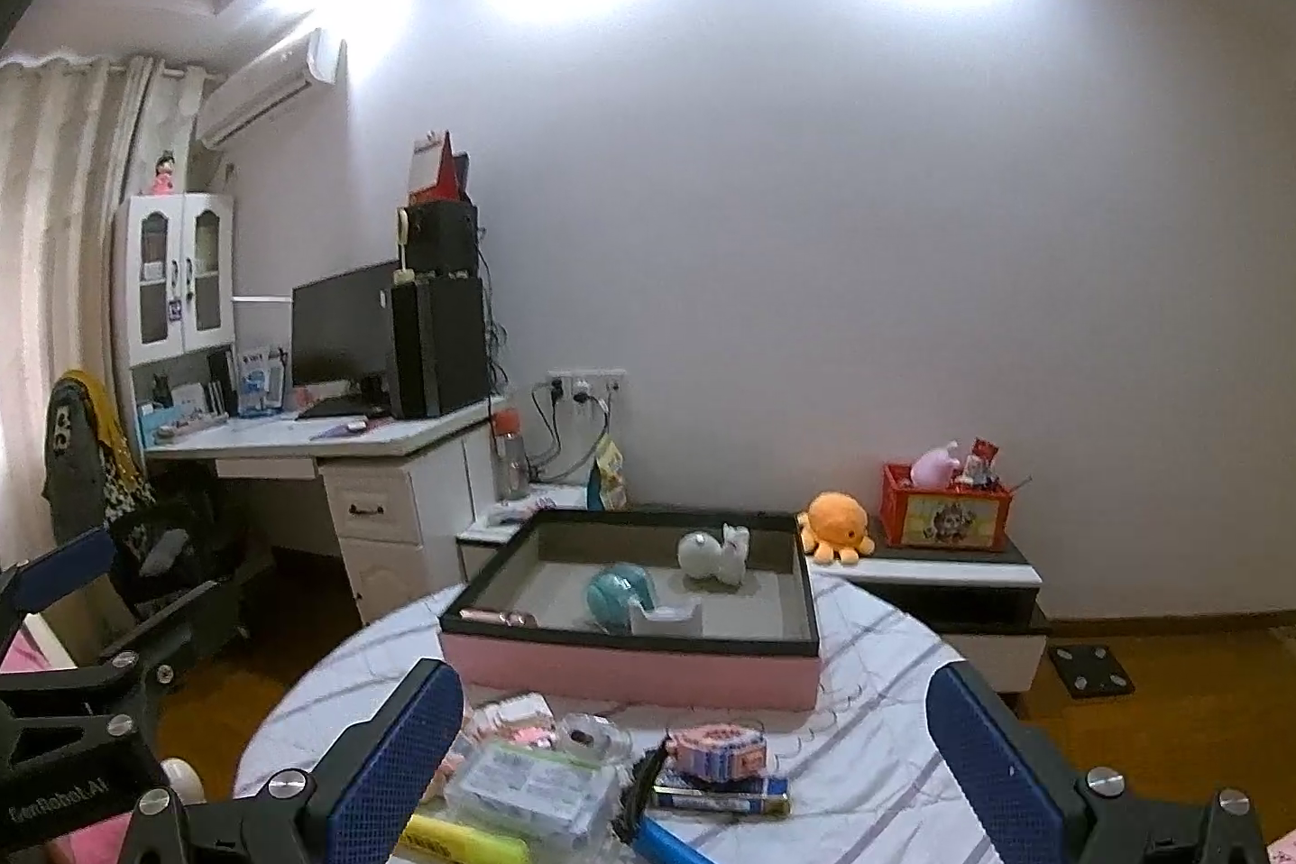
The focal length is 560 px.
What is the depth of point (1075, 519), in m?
1.422
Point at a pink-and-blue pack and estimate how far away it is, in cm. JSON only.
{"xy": [721, 752], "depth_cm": 28.7}
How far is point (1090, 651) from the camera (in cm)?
142.1
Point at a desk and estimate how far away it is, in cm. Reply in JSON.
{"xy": [342, 441], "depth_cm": 115.5}
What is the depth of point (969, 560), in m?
1.234
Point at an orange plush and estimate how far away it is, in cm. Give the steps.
Pixel: (835, 527)
Opposite edges: (825, 491), (842, 565)
Size in pixels = √((842 − 825)² + (565 − 491)²) = 76 px
Physical size ≈ 17.7 cm
Distance from the camera = focal length × physical size / size in pixels = 560 × 17.7 / 76 = 130.4 cm
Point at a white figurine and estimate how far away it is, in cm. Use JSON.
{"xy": [716, 556], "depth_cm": 52.5}
